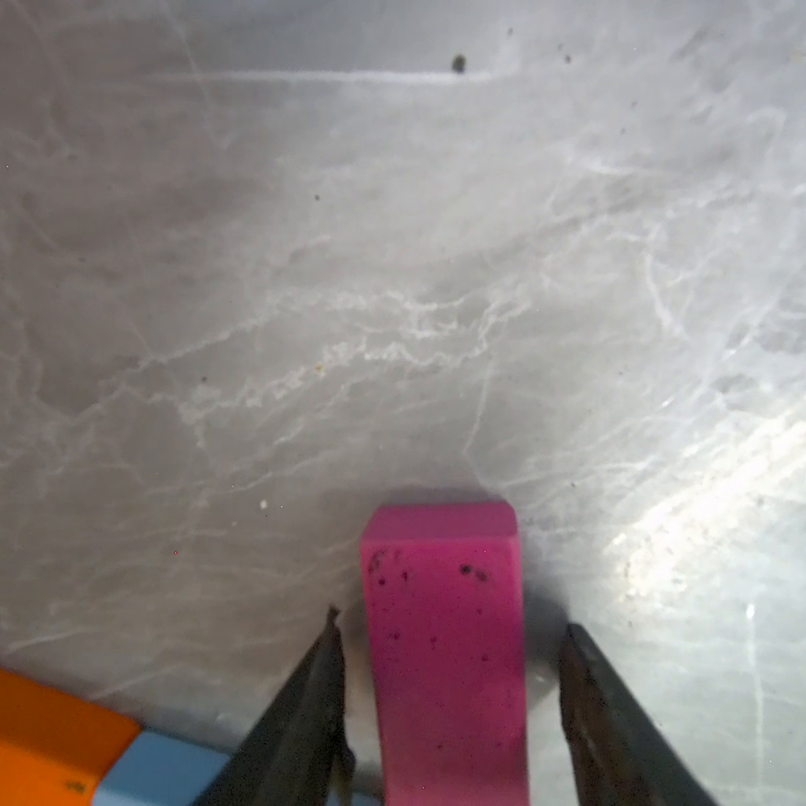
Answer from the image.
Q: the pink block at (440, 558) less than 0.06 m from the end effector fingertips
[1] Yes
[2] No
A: 1
